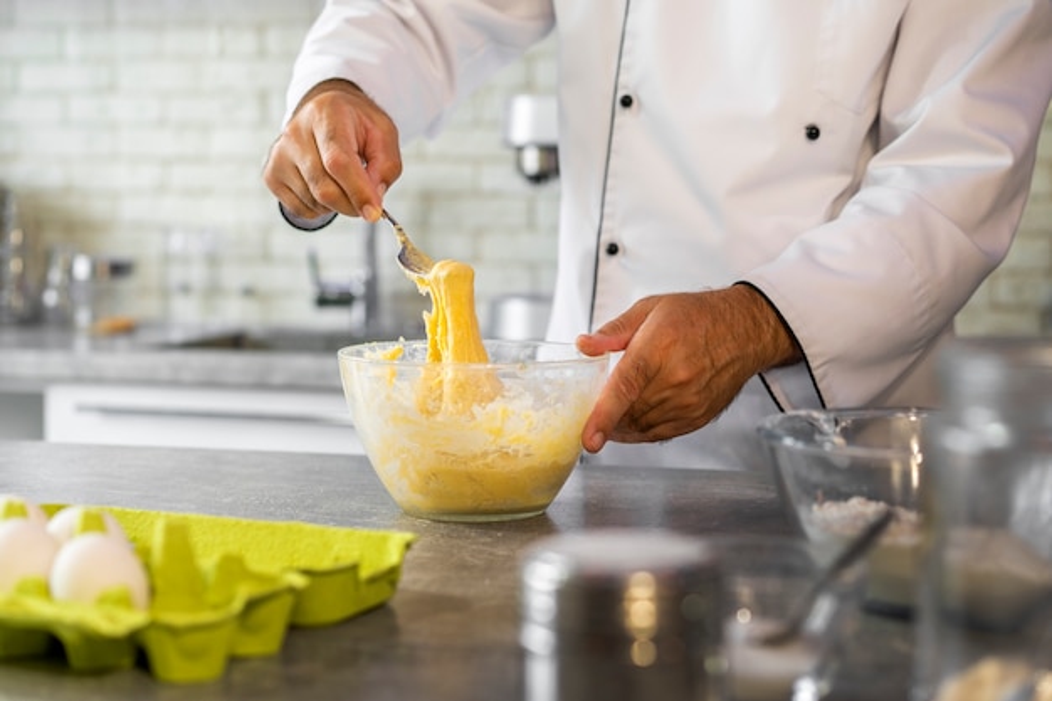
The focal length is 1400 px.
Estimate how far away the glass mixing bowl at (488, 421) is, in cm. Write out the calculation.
Endpoints: (339, 372), (608, 372)
Real size ≈ 23.2 cm
Size in pixels = 608 − 339 = 269 px
Depth = focal length × real size / size in pixels = 1400 × 23.2 / 269 = 120.7 cm
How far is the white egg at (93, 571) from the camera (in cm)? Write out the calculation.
Endpoints: (49, 577), (147, 577)
Real size ≈ 5.8 cm
Size in pixels = 147 − 49 = 98 px
Depth = focal length × real size / size in pixels = 1400 × 5.8 / 98 = 82.9 cm
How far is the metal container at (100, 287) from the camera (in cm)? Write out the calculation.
Endpoints: (85, 253), (85, 330)
Real size ≈ 18.2 cm
Size in pixels = 330 − 253 = 77 px
Depth = focal length × real size / size in pixels = 1400 × 18.2 / 77 = 330.9 cm
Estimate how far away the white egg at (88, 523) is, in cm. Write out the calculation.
Endpoints: (46, 527), (122, 528)
Real size ≈ 4.9 cm
Size in pixels = √((122 − 46)² + (528 − 527)²) = 76 px
Depth = focal length × real size / size in pixels = 1400 × 4.9 / 76 = 90.3 cm
